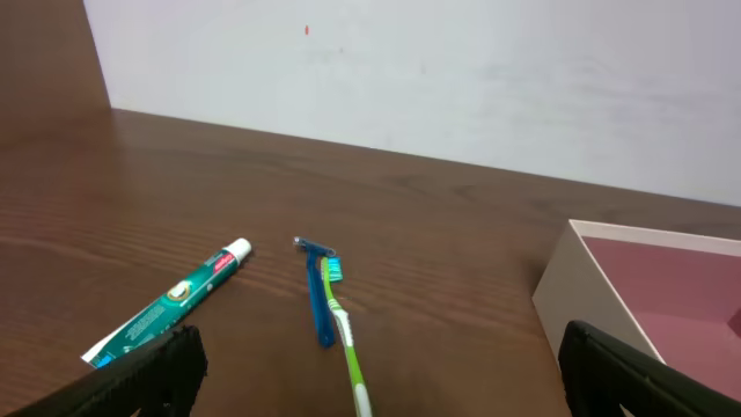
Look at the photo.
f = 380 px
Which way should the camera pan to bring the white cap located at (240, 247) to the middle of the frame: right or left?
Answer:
left
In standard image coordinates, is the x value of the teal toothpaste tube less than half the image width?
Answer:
yes
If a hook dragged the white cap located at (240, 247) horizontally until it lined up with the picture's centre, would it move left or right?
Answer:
right
